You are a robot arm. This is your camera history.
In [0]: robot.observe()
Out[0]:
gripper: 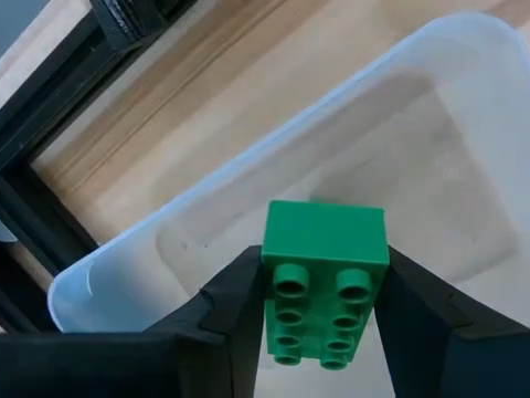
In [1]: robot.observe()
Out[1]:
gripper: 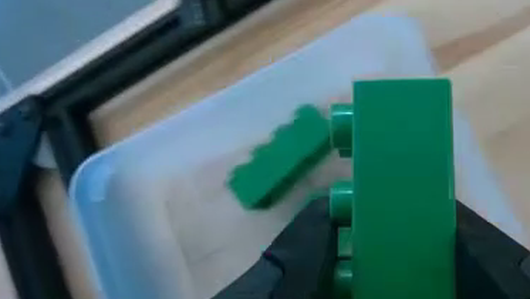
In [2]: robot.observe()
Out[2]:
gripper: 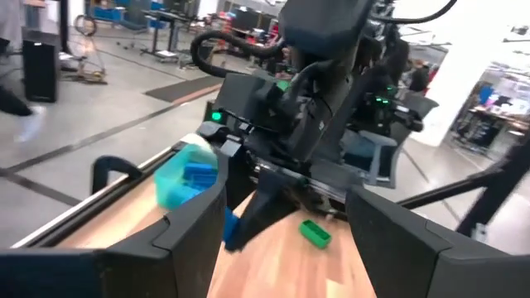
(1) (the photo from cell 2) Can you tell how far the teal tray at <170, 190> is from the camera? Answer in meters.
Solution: 0.504 metres
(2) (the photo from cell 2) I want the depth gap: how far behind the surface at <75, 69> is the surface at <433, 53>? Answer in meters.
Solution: 0.825 metres
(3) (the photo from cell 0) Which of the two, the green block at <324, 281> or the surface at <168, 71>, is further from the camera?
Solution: The surface at <168, 71>
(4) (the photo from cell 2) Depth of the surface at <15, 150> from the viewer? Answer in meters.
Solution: 1.920 metres
